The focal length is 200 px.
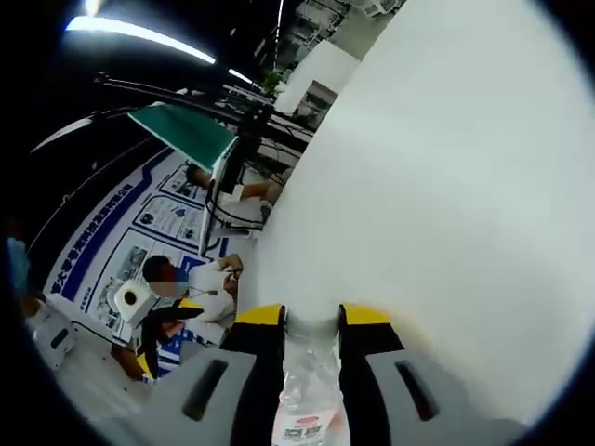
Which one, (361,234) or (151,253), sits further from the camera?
(151,253)

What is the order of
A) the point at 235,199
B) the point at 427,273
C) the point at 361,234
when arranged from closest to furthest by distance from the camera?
the point at 427,273 < the point at 361,234 < the point at 235,199

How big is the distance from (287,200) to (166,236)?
1996 mm

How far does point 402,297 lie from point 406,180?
87 millimetres

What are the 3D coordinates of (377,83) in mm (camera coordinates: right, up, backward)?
(97, 185, -214)

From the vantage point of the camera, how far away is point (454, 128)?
10.2cm

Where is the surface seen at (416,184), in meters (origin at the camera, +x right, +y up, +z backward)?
(0.079, 0.024, -0.128)

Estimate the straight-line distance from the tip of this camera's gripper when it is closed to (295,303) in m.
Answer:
0.12

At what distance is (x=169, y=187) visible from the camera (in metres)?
2.30

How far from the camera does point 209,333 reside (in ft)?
2.51

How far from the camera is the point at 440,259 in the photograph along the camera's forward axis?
0.310ft

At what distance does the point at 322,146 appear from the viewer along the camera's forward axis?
12.49 inches

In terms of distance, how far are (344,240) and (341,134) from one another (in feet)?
0.54

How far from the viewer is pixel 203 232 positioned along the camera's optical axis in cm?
40.8

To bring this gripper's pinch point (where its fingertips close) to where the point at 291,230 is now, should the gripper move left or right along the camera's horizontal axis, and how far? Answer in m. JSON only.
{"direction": "left", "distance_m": 0.039}

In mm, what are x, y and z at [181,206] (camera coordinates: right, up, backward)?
(-1641, 124, -2160)

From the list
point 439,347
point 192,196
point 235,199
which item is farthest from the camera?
point 192,196

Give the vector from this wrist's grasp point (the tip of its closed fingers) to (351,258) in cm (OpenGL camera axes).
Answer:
(2.7, 1.8, -4.0)

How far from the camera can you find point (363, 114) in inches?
8.82

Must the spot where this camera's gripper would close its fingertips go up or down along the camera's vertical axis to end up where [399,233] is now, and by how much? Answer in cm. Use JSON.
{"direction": "up", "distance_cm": 4.3}

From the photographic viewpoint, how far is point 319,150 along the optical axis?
32.3cm

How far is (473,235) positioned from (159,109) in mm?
611

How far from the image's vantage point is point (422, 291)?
98 millimetres

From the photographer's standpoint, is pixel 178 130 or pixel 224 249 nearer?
pixel 178 130

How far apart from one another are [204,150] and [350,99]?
316mm

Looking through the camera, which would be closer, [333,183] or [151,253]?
[333,183]

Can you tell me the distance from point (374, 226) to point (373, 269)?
0.120 ft
